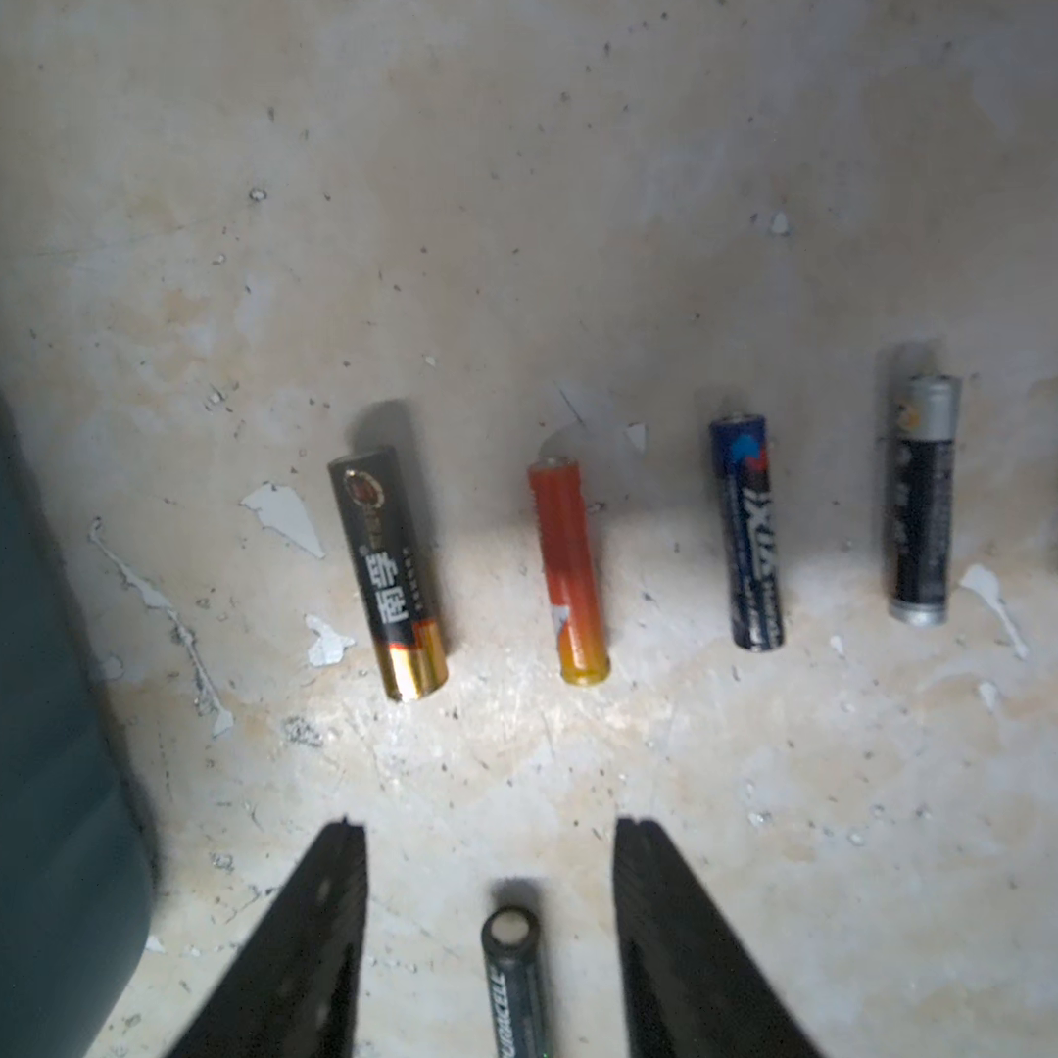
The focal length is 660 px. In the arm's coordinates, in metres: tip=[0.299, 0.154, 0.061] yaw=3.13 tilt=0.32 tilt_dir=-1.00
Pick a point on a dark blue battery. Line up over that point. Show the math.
Dark blue battery: pixel (738, 434)
Spot straight below the gripper: (526, 684)
Offset right in the image ~ 0.037 m
Offset up in the image ~ 0.054 m
Image right, in the arm's axes = (cos(yaw), sin(yaw)) = (cos(3.13), sin(3.13)) = (-1.000, 0.012)
Image up, in the arm's axes = (-sin(yaw), cos(yaw)) = (-0.012, -1.000)
Move = offset right * image right + offset up * image up = 0.037 * (-1.000, 0.012) + 0.054 * (-0.012, -1.000) = (-0.038, -0.054) m
Goal = tip + move = (0.299, 0.154) + (-0.038, -0.054) = (0.261, 0.100) m
Length of the move = sqrt((-0.038)**2 + (-0.054)**2) = 0.066 m
Lined up before moving (within 0.02 m)? 0.066 >= 0.02, so no
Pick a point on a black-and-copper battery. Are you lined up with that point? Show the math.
Black-and-copper battery: pixel (372, 500)
Spot straight below the gripper: (526, 684)
Offset right in the image ~ -0.029 m
Offset up in the image ~ 0.041 m
Image right, in the arm's axes = (cos(yaw), sin(yaw)) = (cos(3.13), sin(3.13)) = (-1.000, 0.012)
Image up, in the arm's axes = (-sin(yaw), cos(yaw)) = (-0.012, -1.000)
Move = offset right * image right + offset up * image up = -0.029 * (-1.000, 0.012) + 0.041 * (-0.012, -1.000) = (0.029, -0.041) m
Goal = tip + move = (0.299, 0.154) + (0.029, -0.041) = (0.328, 0.113) m
Length of the move = sqrt(0.029**2 + (-0.041)**2) = 0.050 m
Lined up (within 0.02 m)? 0.050 >= 0.02, so no
